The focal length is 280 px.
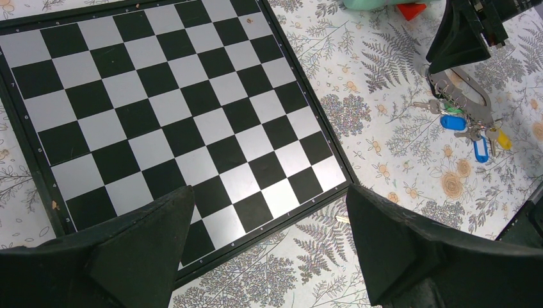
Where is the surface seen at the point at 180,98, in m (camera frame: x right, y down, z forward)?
(-0.104, -0.066, 0.310)

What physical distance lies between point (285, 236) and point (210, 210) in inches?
3.82

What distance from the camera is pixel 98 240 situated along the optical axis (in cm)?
7.4

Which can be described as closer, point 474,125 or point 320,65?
point 320,65

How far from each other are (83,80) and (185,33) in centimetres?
12.3

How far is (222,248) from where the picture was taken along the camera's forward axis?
288 millimetres

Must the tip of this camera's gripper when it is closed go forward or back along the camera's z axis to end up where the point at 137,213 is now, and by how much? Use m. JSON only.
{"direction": "back", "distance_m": 0.051}

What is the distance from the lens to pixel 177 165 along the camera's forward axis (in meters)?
0.29

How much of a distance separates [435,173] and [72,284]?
1.523ft

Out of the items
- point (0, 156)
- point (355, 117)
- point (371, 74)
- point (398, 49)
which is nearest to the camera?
point (0, 156)

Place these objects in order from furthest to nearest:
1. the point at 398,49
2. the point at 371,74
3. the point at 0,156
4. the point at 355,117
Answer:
the point at 398,49
the point at 371,74
the point at 355,117
the point at 0,156

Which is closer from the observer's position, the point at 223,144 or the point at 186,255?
the point at 186,255

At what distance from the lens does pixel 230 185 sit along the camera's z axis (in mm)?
304

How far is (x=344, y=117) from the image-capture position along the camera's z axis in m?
0.39

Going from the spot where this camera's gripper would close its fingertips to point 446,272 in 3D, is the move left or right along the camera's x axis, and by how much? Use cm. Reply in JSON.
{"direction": "right", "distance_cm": 4.3}

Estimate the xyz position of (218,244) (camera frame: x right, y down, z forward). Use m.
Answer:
(-0.057, 0.092, 0.288)

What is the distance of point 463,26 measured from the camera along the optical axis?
36.7 cm

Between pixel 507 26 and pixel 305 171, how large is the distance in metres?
0.57

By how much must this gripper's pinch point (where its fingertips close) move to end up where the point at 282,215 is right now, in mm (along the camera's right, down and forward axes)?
(13, 48, 165)

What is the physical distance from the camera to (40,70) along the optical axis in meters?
0.28

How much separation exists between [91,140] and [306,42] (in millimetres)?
305

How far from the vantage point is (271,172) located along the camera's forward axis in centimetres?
32.2

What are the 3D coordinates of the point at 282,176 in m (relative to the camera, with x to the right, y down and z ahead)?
(0.012, 0.023, 0.325)

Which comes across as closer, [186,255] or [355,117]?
[186,255]

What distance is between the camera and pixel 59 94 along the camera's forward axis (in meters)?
0.28

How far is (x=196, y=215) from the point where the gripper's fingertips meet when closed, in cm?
16.4

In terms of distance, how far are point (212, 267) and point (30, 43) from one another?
295 millimetres
